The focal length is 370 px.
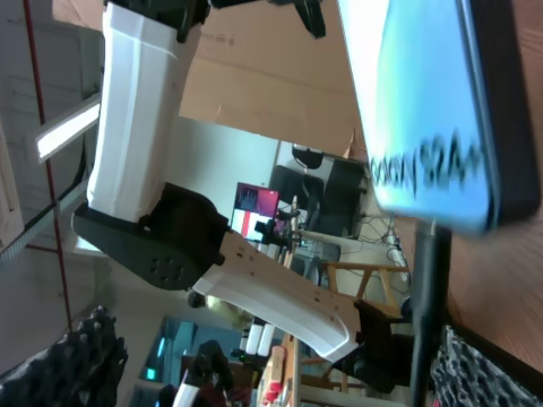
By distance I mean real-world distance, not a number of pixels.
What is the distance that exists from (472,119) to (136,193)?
302 millimetres

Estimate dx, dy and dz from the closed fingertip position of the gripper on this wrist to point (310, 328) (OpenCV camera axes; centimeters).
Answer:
(4.3, 11.0, 32.8)

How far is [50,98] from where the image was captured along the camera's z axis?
11.204 ft

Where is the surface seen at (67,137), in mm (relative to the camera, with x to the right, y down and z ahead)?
(-1553, -505, 2831)

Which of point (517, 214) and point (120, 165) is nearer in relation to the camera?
point (517, 214)

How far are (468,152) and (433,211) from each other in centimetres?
2.1

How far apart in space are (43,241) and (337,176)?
304.2cm

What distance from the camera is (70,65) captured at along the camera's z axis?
3402 millimetres

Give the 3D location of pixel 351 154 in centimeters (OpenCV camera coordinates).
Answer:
(18.7, -11.5, 85.4)

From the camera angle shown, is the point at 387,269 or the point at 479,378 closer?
the point at 479,378

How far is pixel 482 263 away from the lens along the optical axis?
0.45 metres

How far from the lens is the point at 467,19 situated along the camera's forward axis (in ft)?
0.19

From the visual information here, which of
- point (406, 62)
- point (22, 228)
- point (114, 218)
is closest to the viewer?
point (406, 62)

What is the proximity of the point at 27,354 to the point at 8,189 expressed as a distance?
227.2 cm

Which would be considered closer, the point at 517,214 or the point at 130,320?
the point at 517,214

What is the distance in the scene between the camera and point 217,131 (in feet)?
12.79

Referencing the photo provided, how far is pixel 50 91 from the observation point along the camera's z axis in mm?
3381

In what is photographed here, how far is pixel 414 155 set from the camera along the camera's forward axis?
8.6 cm

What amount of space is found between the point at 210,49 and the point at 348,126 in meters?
0.35

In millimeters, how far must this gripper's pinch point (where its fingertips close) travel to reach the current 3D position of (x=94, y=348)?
44

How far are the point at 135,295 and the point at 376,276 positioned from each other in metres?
3.41

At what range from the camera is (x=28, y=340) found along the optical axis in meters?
3.90

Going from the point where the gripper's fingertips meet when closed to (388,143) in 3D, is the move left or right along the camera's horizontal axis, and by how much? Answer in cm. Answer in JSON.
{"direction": "right", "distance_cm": 3.0}

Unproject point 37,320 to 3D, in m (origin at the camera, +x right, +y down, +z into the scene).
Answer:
(-2.507, 1.259, 4.001)

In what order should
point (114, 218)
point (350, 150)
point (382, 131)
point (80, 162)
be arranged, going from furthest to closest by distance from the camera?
point (80, 162) → point (350, 150) → point (114, 218) → point (382, 131)

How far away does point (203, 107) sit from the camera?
0.87 meters

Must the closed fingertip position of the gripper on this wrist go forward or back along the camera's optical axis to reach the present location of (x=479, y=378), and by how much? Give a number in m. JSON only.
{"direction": "back", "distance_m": 0.018}
